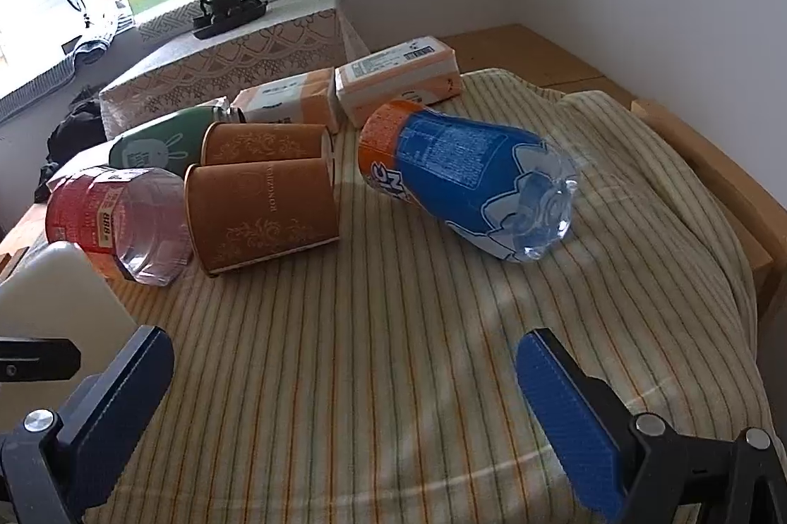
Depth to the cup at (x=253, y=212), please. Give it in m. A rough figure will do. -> 0.24 m
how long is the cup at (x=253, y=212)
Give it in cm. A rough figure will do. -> 9 cm
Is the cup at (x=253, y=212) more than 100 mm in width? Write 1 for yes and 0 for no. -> 0
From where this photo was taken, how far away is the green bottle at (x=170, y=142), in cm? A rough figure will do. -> 34 cm
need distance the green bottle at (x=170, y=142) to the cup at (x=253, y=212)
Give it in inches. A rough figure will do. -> 6 in
